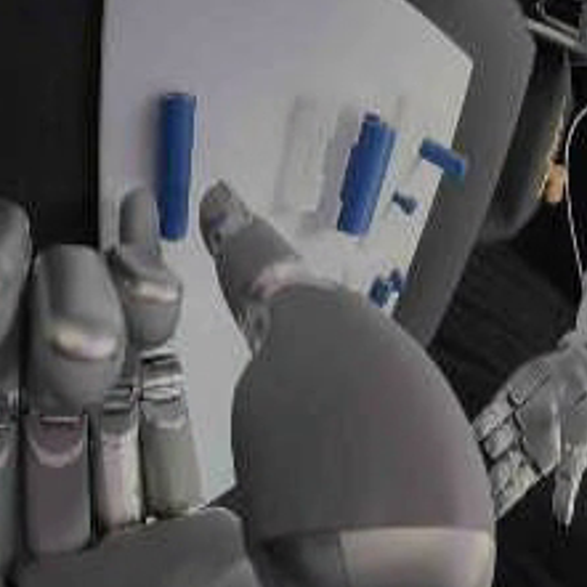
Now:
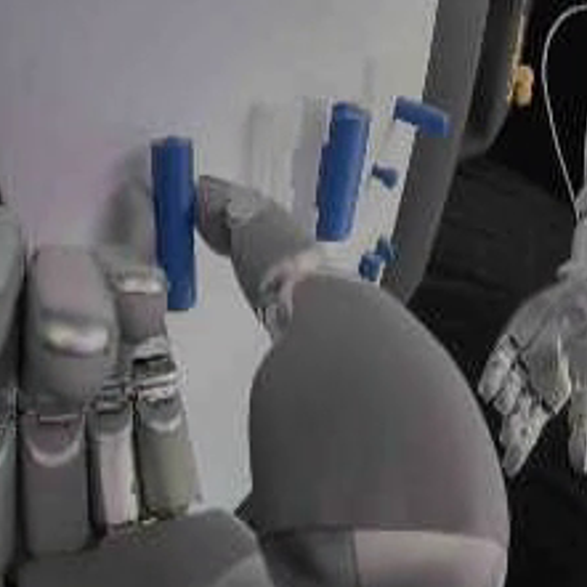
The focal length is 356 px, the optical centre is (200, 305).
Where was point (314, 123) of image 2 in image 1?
[347, 127]
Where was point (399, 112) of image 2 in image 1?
[426, 152]
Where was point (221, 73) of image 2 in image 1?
[277, 58]
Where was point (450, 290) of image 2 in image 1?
[464, 370]
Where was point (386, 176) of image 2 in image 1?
[407, 204]
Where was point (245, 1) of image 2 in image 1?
[303, 8]
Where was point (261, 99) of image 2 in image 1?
[305, 92]
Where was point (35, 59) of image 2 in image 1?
out of view
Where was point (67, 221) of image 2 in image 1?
[140, 128]
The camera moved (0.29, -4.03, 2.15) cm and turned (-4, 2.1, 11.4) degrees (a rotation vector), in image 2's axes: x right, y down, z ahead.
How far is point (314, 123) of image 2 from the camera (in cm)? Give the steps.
Same point in image 1: (347, 127)
Lens distortion: too large to triangulate
Depth by eye ≈ 18.7 cm
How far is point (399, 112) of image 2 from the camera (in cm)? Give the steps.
Same point in image 1: (426, 152)
Lens distortion: too large to triangulate
Depth by eye ≈ 24.1 cm
